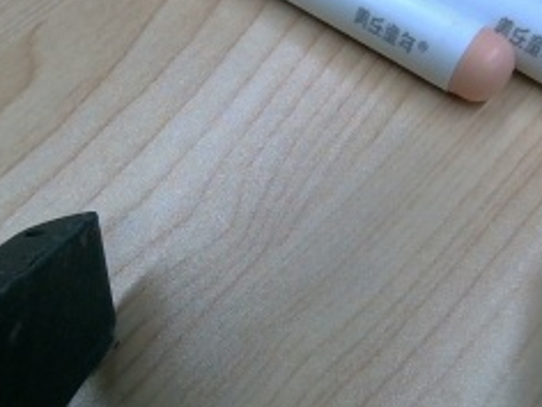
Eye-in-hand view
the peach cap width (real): 1.1 centimeters.
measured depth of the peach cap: 10.4 centimeters.
